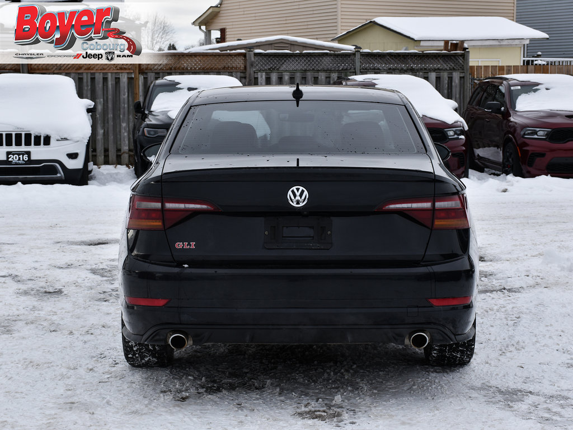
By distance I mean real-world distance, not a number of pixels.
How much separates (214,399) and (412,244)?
4.06ft

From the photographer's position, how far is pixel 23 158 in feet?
39.4

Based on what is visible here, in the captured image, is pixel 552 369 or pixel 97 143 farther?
pixel 97 143

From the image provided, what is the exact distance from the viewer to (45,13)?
2202 centimetres

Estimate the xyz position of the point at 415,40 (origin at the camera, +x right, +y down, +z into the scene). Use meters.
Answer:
(4.61, -6.24, 29.12)

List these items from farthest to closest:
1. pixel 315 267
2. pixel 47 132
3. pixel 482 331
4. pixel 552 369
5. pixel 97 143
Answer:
1. pixel 97 143
2. pixel 47 132
3. pixel 482 331
4. pixel 552 369
5. pixel 315 267

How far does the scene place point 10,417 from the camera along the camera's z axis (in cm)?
377

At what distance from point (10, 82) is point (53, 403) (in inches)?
424

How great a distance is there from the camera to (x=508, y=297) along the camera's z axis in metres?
6.19

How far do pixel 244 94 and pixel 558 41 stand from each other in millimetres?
36614

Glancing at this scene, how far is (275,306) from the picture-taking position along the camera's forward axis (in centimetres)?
380

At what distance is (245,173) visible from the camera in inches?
153

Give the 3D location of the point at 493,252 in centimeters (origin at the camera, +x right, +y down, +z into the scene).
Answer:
(203, 37, 800)

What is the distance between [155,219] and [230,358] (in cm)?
121

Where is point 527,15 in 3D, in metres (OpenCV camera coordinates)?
(11.70, -9.69, 39.62)

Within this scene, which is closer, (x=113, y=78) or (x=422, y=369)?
(x=422, y=369)

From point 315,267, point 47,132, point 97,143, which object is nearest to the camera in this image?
point 315,267

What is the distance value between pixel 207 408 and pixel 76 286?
2894 millimetres

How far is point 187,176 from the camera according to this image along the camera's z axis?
3902 mm

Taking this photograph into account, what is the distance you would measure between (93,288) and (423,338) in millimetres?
3330

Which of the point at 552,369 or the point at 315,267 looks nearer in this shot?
the point at 315,267

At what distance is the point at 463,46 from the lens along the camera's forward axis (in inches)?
720

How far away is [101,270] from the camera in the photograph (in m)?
7.09
